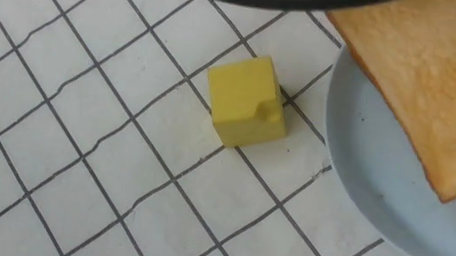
Check whether the width of the yellow cube is under 0.023 m. Write 1 for yes and 0 for no.
0
What is the distance between the camera and the yellow cube? Measure in meters. A rough figure will do.
0.42 m
